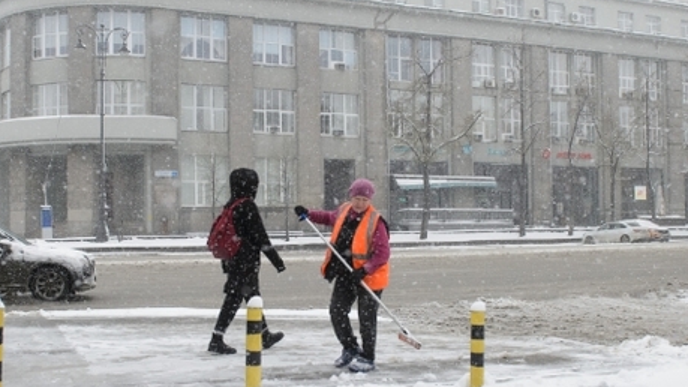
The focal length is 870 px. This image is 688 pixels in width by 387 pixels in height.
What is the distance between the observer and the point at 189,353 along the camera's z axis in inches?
350

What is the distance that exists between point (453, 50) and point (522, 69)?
173 inches

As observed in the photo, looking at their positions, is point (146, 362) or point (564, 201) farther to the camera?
point (564, 201)

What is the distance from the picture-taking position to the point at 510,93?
5504 cm

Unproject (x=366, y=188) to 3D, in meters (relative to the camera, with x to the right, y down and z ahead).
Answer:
(0.20, -0.05, 7.69)

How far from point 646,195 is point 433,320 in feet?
173

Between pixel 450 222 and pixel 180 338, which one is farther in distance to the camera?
pixel 450 222

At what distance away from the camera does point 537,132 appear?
55.5 m

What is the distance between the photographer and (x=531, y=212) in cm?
5575

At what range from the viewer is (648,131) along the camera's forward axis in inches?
2249

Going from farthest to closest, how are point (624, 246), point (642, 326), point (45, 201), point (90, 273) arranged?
point (45, 201) > point (624, 246) > point (90, 273) > point (642, 326)

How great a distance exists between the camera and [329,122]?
50131mm

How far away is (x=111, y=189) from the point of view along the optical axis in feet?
153

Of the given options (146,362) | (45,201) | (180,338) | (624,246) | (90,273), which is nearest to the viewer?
(146,362)

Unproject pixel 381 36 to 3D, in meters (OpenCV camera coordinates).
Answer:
(2.19, -9.16, 51.12)

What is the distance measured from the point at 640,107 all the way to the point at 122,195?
34391 millimetres

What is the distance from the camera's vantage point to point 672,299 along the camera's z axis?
51.1ft

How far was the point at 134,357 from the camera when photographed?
28.3ft

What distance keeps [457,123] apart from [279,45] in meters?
12.4

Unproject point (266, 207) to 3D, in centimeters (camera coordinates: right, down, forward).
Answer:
(-421, 77, 4689)

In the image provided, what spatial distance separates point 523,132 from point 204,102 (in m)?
18.3

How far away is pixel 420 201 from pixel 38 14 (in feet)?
78.2

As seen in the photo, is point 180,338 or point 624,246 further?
point 624,246
